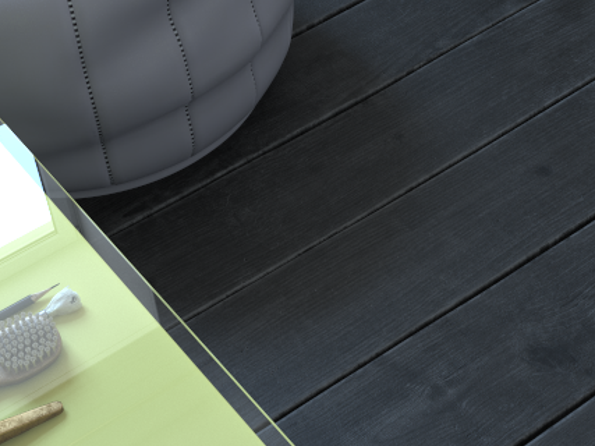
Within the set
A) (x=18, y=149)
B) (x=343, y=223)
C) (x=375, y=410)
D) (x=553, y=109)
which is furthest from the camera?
(x=18, y=149)

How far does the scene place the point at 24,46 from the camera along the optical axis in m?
1.32

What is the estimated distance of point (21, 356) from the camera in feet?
34.5

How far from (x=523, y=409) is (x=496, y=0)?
0.71m

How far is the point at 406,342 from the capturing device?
1.36 meters

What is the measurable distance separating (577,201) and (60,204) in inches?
363

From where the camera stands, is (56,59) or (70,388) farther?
(70,388)

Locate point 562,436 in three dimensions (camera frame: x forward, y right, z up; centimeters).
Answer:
(126, 26, -21)

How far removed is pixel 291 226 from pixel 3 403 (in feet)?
31.2

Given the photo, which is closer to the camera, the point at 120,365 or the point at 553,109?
the point at 553,109

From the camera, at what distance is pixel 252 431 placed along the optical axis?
10.4 m

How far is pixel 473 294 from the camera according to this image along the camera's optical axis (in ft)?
4.61

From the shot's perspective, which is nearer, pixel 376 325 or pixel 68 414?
pixel 376 325

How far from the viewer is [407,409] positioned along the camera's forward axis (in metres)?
1.30

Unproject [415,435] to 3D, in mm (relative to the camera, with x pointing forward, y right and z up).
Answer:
(1276, 119, -215)

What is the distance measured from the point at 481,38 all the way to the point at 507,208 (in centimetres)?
33

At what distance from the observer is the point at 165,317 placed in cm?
1042

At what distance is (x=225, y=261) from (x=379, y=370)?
0.80 ft

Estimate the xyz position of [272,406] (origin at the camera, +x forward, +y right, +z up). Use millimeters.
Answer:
(1309, -28, -193)

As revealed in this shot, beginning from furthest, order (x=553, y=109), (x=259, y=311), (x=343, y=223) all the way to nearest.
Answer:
(x=553, y=109), (x=343, y=223), (x=259, y=311)

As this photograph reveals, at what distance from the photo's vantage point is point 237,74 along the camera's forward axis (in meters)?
1.52

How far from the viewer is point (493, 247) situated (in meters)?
1.45

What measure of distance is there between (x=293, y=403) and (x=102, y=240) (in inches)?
365
